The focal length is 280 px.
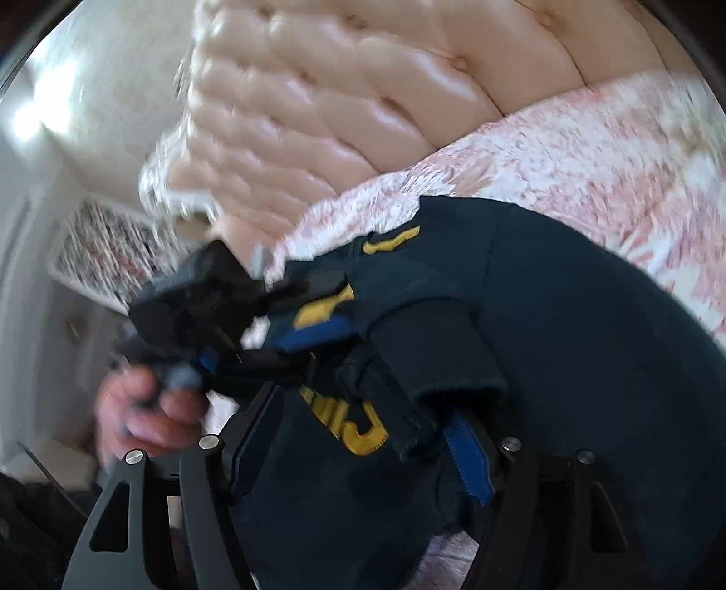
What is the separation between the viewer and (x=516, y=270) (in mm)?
128

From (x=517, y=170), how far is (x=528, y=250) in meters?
0.106

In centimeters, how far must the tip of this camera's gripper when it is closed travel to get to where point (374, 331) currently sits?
3.1

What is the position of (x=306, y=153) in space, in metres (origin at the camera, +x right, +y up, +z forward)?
(-0.108, 0.327, 0.506)

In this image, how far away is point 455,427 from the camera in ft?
0.275

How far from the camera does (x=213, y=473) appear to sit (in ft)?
0.203

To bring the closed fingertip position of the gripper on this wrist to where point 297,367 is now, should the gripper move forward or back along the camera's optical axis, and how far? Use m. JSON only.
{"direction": "forward", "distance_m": 0.042}

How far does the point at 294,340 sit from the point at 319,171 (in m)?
0.506

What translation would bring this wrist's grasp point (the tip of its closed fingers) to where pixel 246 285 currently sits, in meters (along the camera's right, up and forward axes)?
(-0.066, 0.051, 0.022)

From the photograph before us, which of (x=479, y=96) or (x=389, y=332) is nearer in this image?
(x=389, y=332)

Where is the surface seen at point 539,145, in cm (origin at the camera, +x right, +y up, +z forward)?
(15.5, 14.4, 17.3)

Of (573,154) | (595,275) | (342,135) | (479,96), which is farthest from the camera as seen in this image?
(342,135)

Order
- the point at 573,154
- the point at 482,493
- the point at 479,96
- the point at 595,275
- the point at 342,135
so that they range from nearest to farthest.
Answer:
the point at 482,493, the point at 595,275, the point at 573,154, the point at 479,96, the point at 342,135

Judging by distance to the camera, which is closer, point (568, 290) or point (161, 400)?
point (568, 290)

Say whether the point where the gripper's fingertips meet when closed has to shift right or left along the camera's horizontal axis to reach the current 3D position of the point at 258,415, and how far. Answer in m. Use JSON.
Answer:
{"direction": "left", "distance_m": 0.035}

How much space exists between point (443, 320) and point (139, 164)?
1.481 metres

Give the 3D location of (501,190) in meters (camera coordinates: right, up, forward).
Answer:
(0.111, 0.095, 0.184)

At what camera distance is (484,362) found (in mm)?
96

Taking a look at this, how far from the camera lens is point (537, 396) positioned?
93 mm

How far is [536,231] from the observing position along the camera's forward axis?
0.127m

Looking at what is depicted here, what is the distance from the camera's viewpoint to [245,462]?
0.226ft

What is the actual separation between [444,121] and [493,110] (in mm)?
75

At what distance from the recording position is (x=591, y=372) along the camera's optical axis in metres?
0.080

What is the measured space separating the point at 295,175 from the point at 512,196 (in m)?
0.544

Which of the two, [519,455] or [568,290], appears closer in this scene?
[519,455]

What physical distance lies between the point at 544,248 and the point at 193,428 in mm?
236

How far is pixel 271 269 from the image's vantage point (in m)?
0.609
